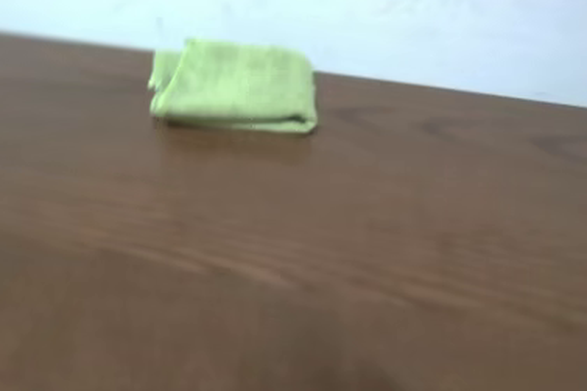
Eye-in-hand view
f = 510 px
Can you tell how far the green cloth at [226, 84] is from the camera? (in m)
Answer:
0.47
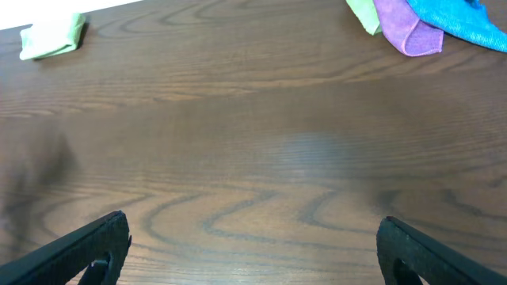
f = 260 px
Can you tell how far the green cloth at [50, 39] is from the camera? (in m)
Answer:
0.63
